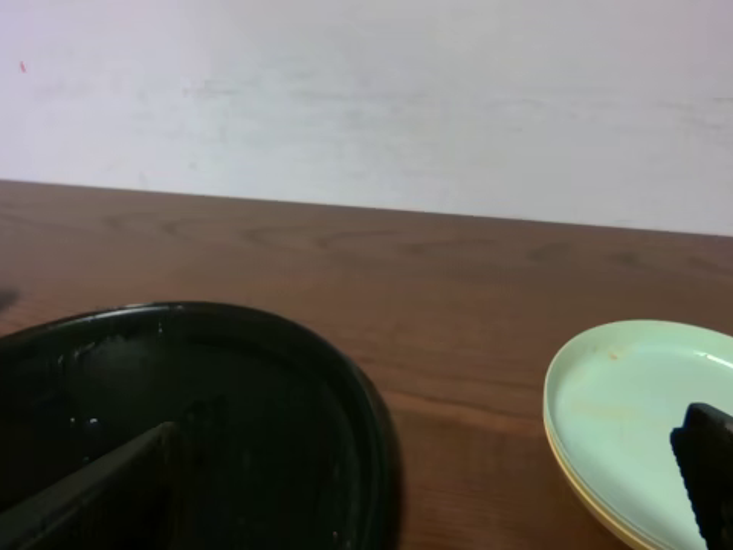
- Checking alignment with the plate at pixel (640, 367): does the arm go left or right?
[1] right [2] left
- 1
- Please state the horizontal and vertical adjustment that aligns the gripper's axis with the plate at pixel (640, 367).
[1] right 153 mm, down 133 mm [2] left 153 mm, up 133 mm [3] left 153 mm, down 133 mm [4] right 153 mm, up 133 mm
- 1
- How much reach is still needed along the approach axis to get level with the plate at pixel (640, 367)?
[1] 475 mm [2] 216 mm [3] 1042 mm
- 2
